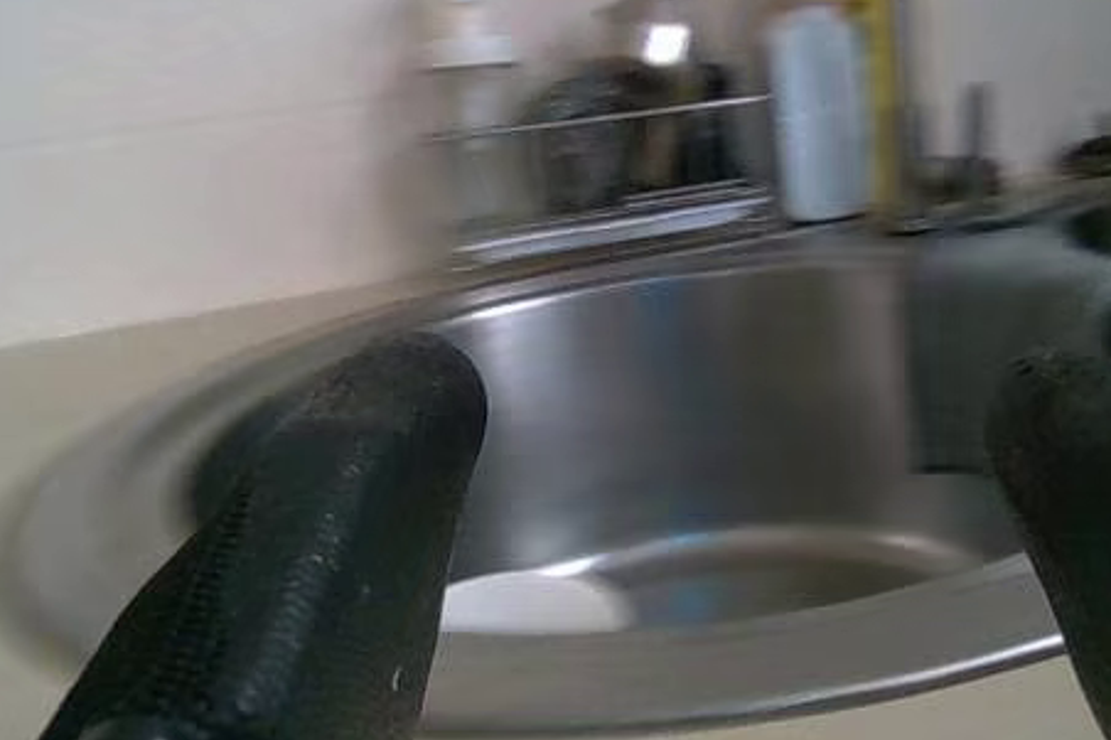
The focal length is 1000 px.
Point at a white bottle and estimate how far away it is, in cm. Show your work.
Position in the image: (807, 38)
Edge pixels: (768, 72), (858, 61)
Span in pixels = √((858 − 768)² + (72 − 61)²) = 91 px
Actual span ≈ 5.8 cm
Distance = focal length × actual span ÷ span in pixels = 1000 × 5.8 ÷ 91 = 63.7 cm
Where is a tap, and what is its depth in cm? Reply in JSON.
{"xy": [655, 13], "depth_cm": 42.0}
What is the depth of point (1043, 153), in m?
0.795
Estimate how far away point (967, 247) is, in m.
0.542
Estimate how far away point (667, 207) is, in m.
0.618
